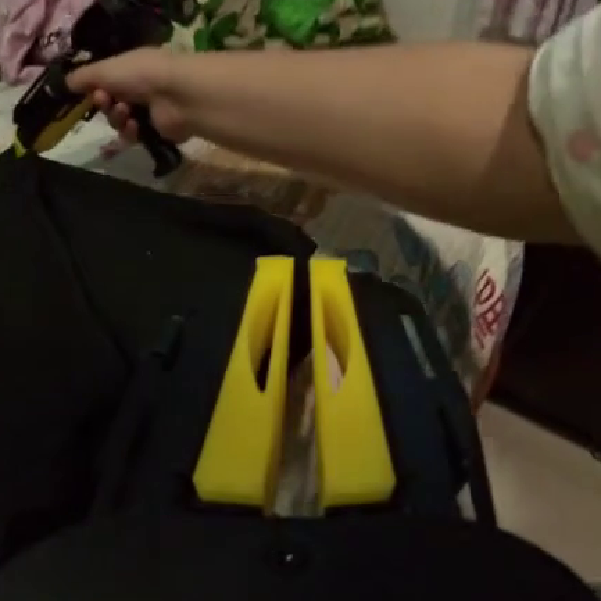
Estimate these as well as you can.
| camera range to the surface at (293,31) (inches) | 29.4 |
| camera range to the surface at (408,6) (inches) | 37.6 |
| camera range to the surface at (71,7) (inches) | 25.1 |
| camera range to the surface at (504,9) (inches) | 28.5 |
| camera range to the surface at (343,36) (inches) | 33.9 |
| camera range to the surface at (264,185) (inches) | 15.5 |
